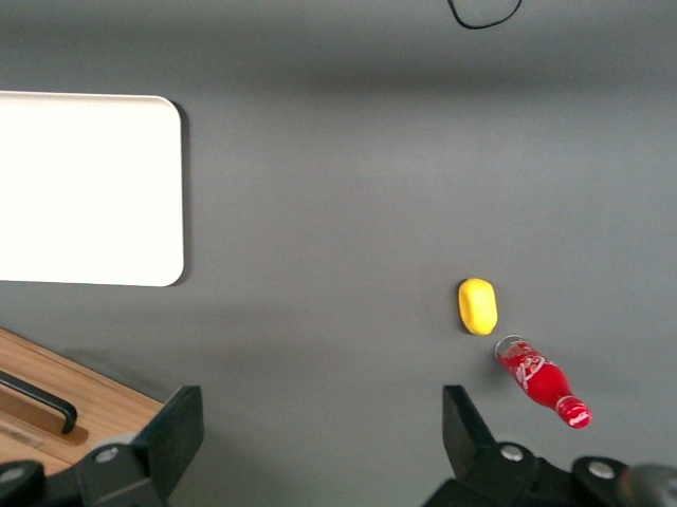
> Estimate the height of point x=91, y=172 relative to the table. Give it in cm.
0.0cm
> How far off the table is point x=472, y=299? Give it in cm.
4.0cm
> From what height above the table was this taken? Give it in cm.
57.8cm
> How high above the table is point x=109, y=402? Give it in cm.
4.6cm
